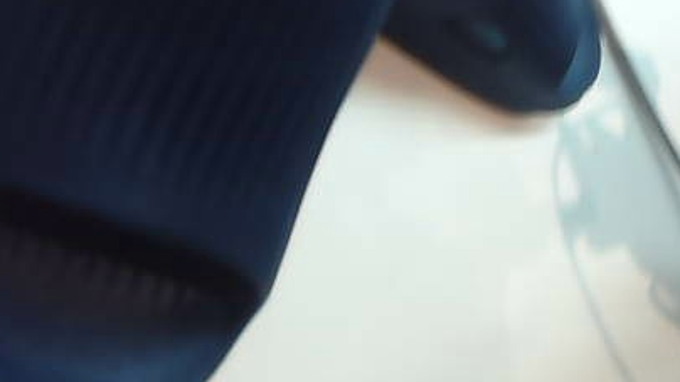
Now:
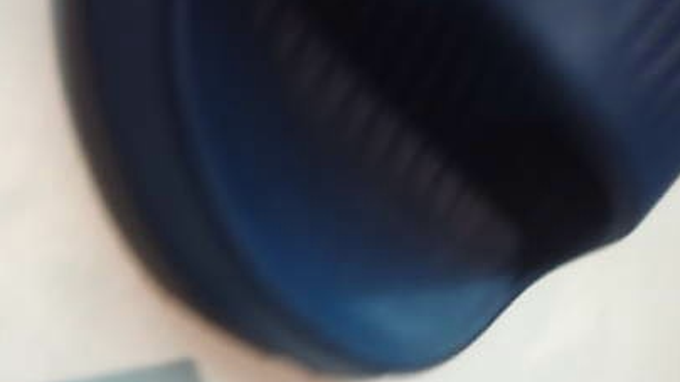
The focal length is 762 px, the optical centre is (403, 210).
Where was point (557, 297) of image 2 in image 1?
[321, 359]
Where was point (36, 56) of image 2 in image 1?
out of view
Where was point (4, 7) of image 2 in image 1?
out of view
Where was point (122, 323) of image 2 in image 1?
out of view
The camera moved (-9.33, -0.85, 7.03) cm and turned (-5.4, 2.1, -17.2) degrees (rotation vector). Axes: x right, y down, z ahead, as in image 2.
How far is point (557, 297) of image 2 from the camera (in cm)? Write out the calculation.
Same point in image 1: (321, 359)
Lens distortion: small
Corrected for the turn = (321, 359) rotated by (5.4, -2.1, 17.2) degrees = (265, 253)
Disparity in x = 265 - 557 = -292 px
Pixels from centre = 265 - 403 = -138 px
Depth = (focal length · move right - pixels from centre · move ahead) / disparity = (762 · (-9.33) - (-138) · 7.03) / (-292) = (-7109.46 - (-970.14)) / (-292) = -6139.32 / (-292) = 21.0 cm
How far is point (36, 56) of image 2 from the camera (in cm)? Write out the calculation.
Same point in image 1: out of view, so can't triangulate
Depth ≈ 10.5 cm
